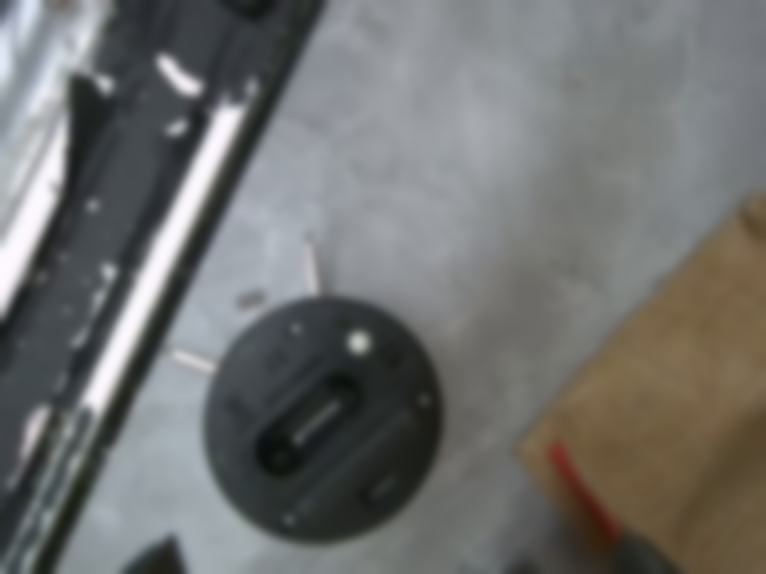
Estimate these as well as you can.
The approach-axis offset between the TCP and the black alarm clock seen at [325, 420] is 7.4 cm.
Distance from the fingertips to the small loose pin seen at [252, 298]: 13.5 cm.
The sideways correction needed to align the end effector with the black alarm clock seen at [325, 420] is 2.3 cm left.
